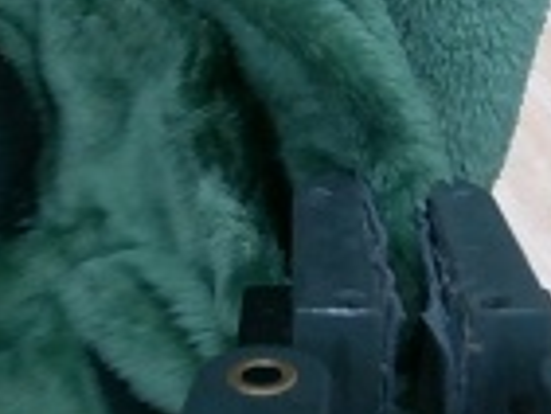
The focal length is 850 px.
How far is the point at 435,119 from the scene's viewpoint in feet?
0.37

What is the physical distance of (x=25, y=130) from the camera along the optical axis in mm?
161

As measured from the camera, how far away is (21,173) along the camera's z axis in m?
0.16

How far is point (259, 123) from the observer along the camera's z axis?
0.402 ft

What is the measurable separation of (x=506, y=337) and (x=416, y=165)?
0.118 ft

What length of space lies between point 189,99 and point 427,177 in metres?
0.04

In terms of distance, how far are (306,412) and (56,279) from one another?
0.10m

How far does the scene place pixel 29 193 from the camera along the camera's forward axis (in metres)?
0.16

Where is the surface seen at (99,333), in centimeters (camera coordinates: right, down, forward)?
(-2.8, 2.1, 14.1)

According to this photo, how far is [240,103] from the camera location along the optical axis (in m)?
0.12

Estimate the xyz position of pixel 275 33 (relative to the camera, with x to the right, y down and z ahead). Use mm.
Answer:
(0, -23, 111)

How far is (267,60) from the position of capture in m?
0.12

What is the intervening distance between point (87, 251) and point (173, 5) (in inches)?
1.93

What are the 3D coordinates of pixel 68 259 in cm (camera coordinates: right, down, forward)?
(-3.7, 0.9, 15.5)

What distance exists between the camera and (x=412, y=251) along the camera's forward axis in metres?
0.10

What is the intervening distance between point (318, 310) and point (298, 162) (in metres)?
0.04

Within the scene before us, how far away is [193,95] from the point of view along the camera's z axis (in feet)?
0.41
